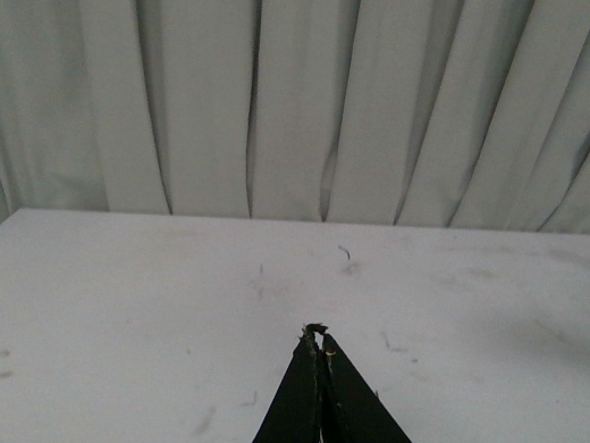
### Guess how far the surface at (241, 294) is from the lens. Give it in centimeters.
The camera is 54.6 centimeters from the surface at (241, 294).

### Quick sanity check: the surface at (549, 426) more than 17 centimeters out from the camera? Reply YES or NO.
YES

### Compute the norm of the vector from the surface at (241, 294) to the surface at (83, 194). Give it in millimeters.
Approximately 332 millimeters.

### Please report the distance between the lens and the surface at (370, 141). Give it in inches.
Looks like 24.9 inches.

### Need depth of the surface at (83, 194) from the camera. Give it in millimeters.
It's 694 millimeters away.

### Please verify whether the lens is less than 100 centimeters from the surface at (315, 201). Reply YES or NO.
YES

